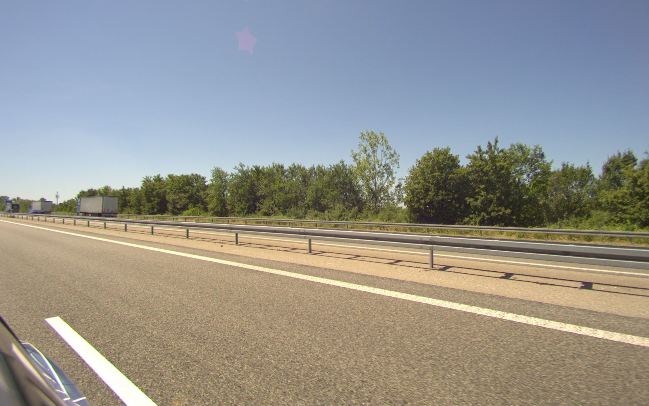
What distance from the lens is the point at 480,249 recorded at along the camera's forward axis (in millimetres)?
6930

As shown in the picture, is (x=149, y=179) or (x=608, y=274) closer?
(x=608, y=274)

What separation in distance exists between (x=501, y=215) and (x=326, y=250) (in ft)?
65.5

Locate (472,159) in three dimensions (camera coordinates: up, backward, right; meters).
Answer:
(3.48, -28.57, 12.95)

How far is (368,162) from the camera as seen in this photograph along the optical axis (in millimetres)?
36493

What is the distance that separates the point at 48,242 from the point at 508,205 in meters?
30.0

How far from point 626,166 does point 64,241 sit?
3604 cm

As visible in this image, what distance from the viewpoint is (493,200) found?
2670 cm

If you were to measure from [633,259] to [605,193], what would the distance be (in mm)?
24796

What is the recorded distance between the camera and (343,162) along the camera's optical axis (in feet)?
127

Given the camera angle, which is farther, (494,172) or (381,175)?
(381,175)

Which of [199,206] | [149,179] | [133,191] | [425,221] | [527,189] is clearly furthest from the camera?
[133,191]

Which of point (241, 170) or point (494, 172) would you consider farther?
point (241, 170)

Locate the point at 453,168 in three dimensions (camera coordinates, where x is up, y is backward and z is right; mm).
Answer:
(2799, -29176, 11581)

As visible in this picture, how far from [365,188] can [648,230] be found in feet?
82.0

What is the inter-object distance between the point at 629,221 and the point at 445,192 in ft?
39.5

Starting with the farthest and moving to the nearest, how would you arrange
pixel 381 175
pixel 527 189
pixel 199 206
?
pixel 199 206 → pixel 381 175 → pixel 527 189

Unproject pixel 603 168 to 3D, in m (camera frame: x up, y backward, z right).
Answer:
(2.66, -27.44, 23.13)

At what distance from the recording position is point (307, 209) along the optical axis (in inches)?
1767

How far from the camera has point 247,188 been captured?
5047 centimetres

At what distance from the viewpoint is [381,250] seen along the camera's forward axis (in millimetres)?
12112

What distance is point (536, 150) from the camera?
27261 millimetres

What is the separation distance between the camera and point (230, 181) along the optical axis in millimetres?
51161
